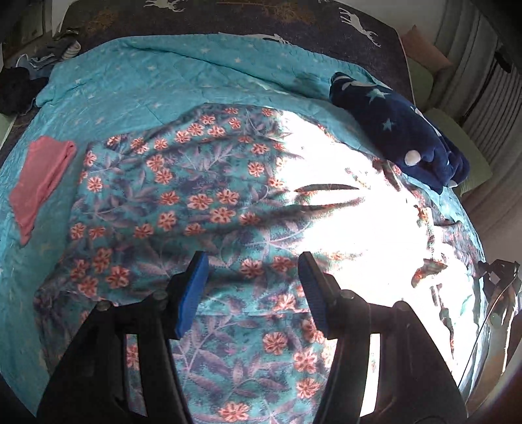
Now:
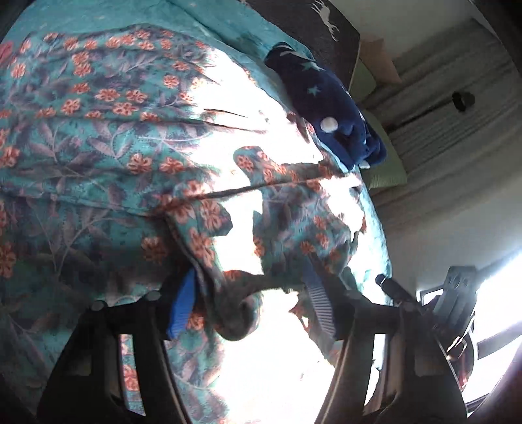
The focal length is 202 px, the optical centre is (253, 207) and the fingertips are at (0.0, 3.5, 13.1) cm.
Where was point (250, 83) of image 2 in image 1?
[329, 141]
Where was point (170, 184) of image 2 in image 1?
[285, 284]
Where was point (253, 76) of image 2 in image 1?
[328, 129]
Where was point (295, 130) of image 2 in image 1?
[383, 179]
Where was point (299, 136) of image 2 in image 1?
[389, 185]
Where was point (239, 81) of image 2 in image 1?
[318, 142]
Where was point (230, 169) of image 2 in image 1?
[335, 252]
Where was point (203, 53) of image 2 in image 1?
[274, 122]
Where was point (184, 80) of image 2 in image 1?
[268, 164]
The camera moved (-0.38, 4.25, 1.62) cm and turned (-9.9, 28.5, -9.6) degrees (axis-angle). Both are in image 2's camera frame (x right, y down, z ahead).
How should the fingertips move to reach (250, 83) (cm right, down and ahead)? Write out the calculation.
In image 1: (329, 141)
Lens distortion: too large to triangulate
Depth by eye ≈ 23.8 cm
Right of the camera ≈ -0.3 cm
Down from the camera ≈ -16.7 cm
Offset = (right, down, depth) − fingertips = (-0.3, -16.7, 23.8) − (0.0, 3.5, 13.1) = (-0.3, -20.2, 10.7) cm
Is that point where the fingertips would close? no
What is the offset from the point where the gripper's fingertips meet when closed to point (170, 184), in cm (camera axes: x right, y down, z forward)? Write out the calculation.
In image 1: (285, 284)
Lens distortion: too large to triangulate
Depth by eye ≈ 11.2 cm
Right of the camera ≈ -4.9 cm
Down from the camera ≈ -1.4 cm
Offset = (right, down, depth) − fingertips = (-4.9, -1.4, 11.2) − (0.0, 3.5, 13.1) = (-4.9, -4.9, -1.9) cm
Is that point where the fingertips would close? no
